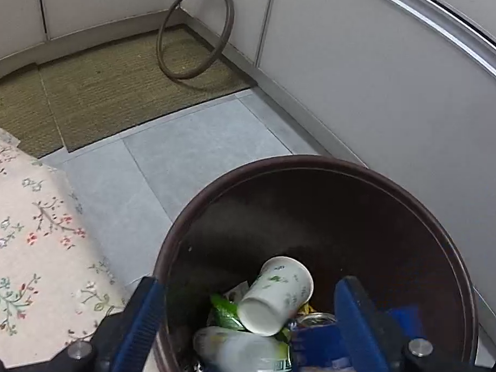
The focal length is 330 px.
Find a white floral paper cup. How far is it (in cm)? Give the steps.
Position in the image: (276, 295)
Opposite edges: (253, 282), (297, 312)
Size in the image = √((297 − 253)² + (312 − 282)²) = 53 px
Physical size ≈ 5.9 cm
Depth = focal length × physical size / size in the image = 330 × 5.9 / 53 = 36.7 cm
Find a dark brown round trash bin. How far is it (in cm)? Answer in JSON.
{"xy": [441, 238], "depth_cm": 26.1}
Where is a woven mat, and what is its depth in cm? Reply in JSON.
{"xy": [110, 92], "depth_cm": 71.6}
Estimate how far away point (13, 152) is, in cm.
27.6
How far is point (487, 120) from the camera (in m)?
0.349
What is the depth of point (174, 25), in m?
0.942
